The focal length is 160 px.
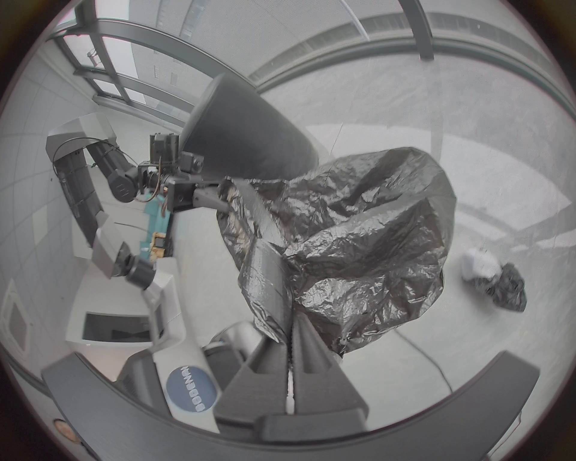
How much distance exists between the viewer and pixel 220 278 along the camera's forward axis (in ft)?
3.068

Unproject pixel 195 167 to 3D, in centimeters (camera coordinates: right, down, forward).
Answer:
(-15.4, -10.6, 22.4)

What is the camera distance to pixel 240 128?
0.314 metres

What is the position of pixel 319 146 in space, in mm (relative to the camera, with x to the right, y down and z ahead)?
(129, -339, 567)

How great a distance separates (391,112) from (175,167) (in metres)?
0.632

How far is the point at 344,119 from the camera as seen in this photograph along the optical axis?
1.648 ft

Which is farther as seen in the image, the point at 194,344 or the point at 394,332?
the point at 394,332

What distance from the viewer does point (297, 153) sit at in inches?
17.81

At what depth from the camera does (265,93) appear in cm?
106.2

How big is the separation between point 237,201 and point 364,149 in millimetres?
461

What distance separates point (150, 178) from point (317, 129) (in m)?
0.629

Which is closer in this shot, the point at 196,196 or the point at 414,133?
the point at 196,196

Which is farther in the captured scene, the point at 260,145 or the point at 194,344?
the point at 260,145

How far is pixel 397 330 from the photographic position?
0.290 m

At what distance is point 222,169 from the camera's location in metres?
0.366

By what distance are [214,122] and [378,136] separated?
474 mm

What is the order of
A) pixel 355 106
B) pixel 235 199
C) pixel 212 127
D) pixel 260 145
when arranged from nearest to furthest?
pixel 235 199 < pixel 212 127 < pixel 260 145 < pixel 355 106

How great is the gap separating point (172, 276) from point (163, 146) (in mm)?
309

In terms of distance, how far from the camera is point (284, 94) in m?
0.841

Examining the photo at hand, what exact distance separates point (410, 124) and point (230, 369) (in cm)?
78.2

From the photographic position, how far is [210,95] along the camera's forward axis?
0.246m

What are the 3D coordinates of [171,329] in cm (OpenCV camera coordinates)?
(-23.2, 19.8, 23.1)

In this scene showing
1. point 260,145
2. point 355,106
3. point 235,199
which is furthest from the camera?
point 355,106
